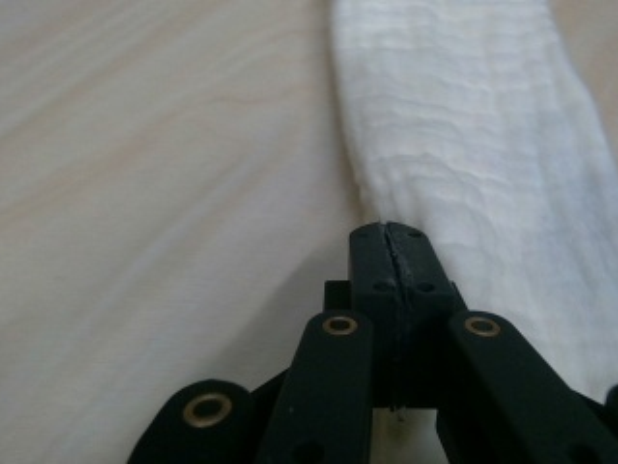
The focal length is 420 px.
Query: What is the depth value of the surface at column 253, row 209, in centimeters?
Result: 12.5
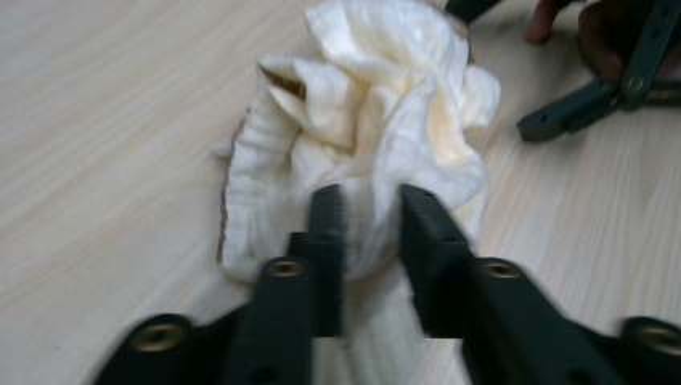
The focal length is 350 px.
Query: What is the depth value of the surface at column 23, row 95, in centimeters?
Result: 15.8
